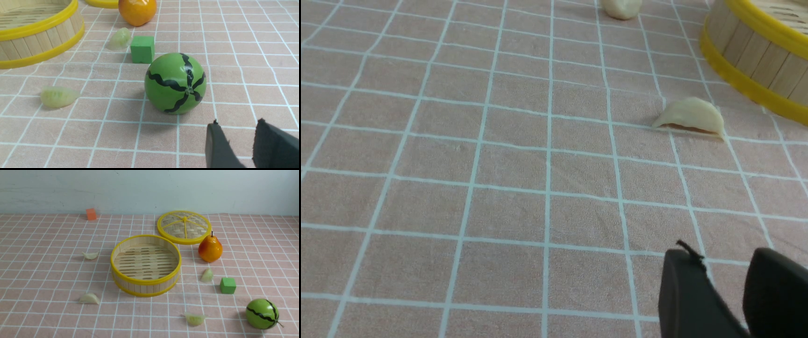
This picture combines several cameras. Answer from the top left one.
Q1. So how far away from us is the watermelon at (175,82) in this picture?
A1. 9.1 inches.

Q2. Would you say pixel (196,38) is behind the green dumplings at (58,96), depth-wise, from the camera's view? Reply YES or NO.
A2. YES.

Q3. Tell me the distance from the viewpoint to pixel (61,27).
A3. 15.3 inches.

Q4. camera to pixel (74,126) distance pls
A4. 11.0 inches.

